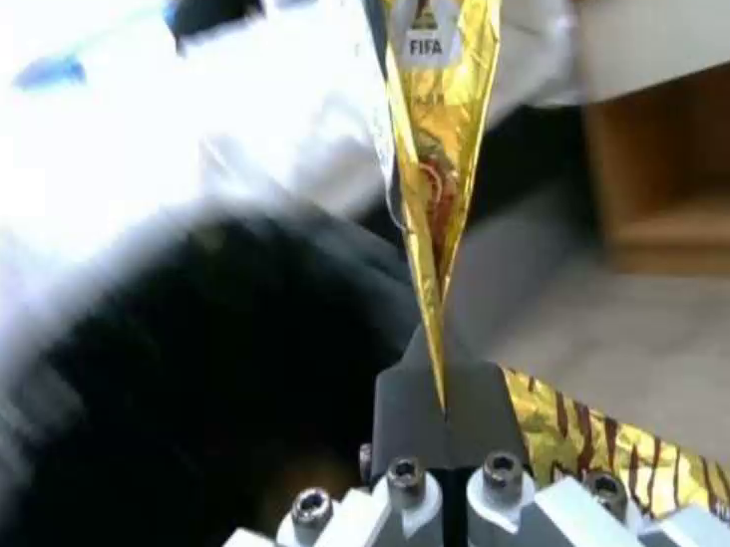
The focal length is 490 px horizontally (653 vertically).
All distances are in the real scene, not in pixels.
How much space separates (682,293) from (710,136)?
360 millimetres

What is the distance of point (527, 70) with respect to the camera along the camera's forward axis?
0.866 m

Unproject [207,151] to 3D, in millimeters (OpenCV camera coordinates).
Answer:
(-208, -121, 675)

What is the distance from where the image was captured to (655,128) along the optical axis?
992 mm

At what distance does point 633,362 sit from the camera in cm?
72.1

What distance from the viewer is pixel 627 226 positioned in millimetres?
971

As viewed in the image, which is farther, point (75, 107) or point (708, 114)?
point (708, 114)

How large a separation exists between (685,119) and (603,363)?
0.552 m

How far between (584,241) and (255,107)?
82.5 cm

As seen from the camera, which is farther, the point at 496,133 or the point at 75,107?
the point at 496,133

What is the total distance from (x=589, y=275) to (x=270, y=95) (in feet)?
2.369

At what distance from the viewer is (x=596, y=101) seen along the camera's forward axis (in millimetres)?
913

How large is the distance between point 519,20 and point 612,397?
0.490 meters

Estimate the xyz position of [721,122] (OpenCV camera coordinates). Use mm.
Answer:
(744, -238, 983)

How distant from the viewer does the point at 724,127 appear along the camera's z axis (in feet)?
3.210

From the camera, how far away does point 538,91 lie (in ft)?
2.949

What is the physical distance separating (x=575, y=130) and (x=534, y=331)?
342 millimetres

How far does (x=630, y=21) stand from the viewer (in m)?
0.808

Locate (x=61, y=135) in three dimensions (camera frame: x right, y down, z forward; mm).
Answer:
(-364, -125, 617)

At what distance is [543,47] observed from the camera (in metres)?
0.865

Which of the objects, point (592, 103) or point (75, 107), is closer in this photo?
point (75, 107)
